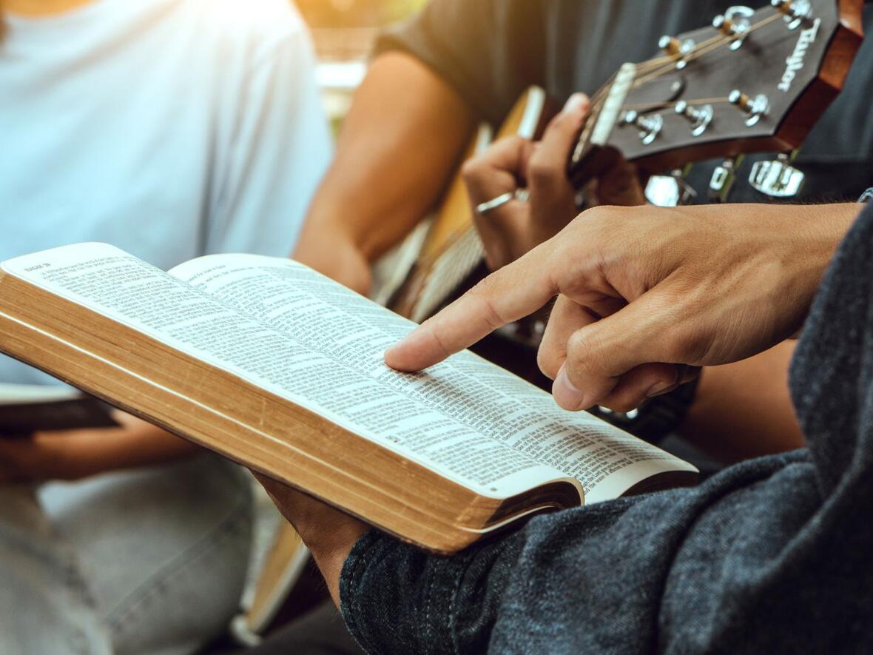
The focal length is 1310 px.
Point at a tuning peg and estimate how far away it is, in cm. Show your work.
Position in the image: (777, 177)
Opposite edges: (749, 174), (805, 180)
Size in pixels = sqrt((805 - 749)^2 + (180 - 174)^2) = 56 px
Physical size ≈ 2.4 cm
Distance = focal length * physical size / size in pixels = 1310 * 2.4 / 56 = 56.1 cm
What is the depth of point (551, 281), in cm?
47.1
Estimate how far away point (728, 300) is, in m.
0.46
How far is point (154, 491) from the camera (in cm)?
80.9
